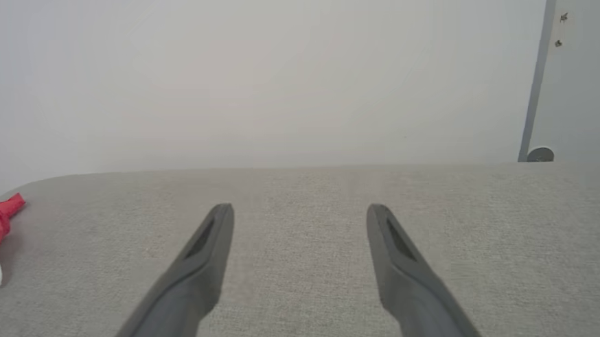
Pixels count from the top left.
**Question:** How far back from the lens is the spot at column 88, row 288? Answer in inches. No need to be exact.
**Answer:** 12 in

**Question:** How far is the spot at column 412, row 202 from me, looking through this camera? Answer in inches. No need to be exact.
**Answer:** 13 in

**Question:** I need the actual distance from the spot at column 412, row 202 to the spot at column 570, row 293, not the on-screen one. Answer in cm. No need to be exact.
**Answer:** 13 cm

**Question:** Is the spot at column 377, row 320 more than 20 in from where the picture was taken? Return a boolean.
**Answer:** false

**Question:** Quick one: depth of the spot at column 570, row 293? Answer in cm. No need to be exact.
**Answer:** 22 cm

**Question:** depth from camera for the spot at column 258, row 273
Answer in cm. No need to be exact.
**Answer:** 27 cm

